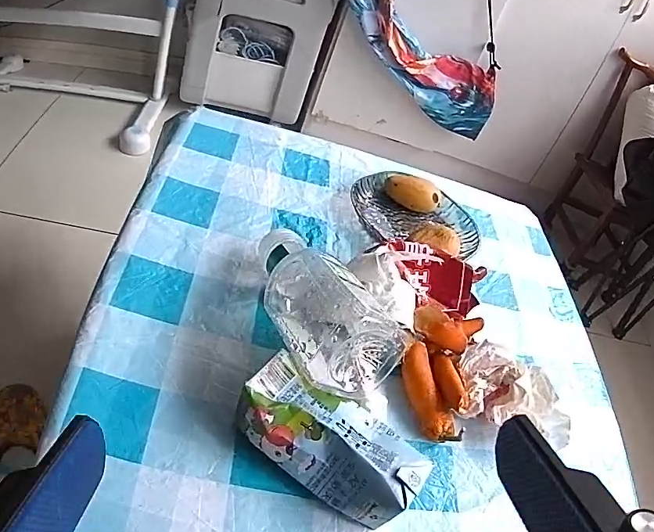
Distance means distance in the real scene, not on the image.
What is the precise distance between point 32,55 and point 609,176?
1941mm

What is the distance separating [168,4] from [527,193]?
127.9cm

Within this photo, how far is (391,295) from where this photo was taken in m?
0.369

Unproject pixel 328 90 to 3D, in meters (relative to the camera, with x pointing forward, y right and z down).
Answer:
(1.304, 0.010, -0.496)

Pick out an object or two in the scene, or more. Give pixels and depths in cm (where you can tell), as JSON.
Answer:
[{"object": "table", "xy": [175, 527], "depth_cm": 24.1}, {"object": "clear plastic bottle", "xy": [332, 315]}, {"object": "milk carton", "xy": [332, 453], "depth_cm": 27.6}, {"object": "red wrapper", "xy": [429, 277], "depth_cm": 43.1}, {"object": "glass plate", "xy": [370, 213]}]

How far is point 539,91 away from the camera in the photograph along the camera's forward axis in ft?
4.290

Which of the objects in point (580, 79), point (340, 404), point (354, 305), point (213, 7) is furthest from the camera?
point (580, 79)

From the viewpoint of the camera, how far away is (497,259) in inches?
21.35

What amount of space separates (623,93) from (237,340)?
1.485 m

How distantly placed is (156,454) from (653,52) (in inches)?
65.86

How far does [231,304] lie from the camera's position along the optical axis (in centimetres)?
37.5

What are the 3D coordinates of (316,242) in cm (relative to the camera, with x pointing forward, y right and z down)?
(46.0, -1.0, -2.2)

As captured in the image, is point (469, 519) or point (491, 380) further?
point (491, 380)

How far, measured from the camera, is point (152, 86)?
1.362m

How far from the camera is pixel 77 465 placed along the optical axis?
3.53 inches

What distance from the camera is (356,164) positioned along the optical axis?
58.0 cm

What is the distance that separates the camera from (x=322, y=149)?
0.581 meters

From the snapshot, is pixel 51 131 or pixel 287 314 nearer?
pixel 287 314
